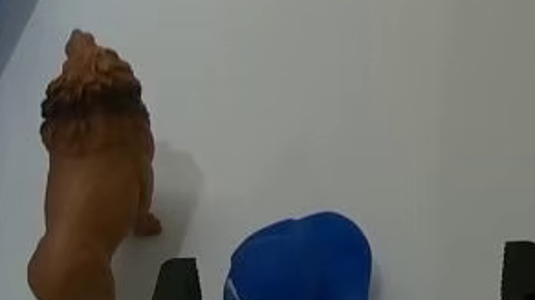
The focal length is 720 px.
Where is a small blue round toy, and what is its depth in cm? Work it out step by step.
Pixel: (299, 277)
Opposite edges: (224, 288), (369, 288)
Apparent span = 369 - 224 = 145 px
Physical span ≈ 4.6 cm
Distance = focal length · physical span / apparent span = 720 · 4.6 / 145 = 22.8 cm
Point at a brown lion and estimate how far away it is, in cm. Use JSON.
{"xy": [96, 130], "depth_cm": 22.0}
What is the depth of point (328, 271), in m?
0.23
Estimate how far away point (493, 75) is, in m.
0.31
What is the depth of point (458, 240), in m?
0.26
